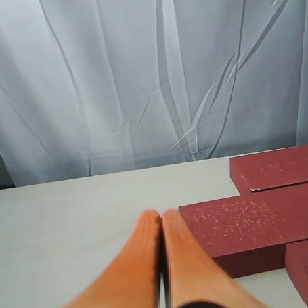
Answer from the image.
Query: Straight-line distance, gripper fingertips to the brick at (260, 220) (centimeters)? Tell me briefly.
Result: From the fingertips, the distance to the brick at (260, 220) comes to 42.9 cm.
